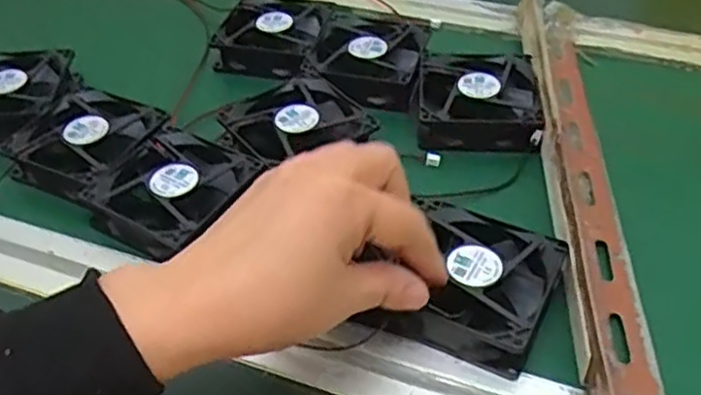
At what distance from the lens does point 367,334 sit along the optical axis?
14.11 inches

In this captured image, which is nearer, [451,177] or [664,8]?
[451,177]

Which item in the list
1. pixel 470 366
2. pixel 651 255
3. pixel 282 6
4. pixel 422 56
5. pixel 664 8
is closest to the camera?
pixel 470 366

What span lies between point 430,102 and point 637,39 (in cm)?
19.5

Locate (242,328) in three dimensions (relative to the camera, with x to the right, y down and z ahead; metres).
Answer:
(-0.042, 0.050, 0.277)

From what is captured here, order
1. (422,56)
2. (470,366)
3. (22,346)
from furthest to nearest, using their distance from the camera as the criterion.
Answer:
1. (422,56)
2. (470,366)
3. (22,346)

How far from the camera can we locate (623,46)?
21.79 inches

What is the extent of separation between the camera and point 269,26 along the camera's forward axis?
551mm

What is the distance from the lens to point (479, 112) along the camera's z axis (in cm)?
47.2

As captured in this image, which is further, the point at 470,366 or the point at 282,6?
the point at 282,6

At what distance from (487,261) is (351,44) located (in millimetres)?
220

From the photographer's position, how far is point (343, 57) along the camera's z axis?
1.693ft

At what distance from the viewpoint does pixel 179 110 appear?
21.07 inches

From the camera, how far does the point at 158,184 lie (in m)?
0.43

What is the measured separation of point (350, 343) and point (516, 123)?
0.19 meters

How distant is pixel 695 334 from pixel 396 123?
8.64 inches

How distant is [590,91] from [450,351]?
250 millimetres

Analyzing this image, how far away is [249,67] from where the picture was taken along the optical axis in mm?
548

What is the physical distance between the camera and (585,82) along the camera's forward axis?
52.2 centimetres

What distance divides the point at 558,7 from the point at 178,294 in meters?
0.43

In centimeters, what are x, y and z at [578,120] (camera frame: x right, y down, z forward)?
(15.6, -5.2, 49.3)

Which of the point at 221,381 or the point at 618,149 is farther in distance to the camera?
the point at 618,149

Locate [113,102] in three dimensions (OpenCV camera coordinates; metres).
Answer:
(-0.162, -0.065, 0.492)
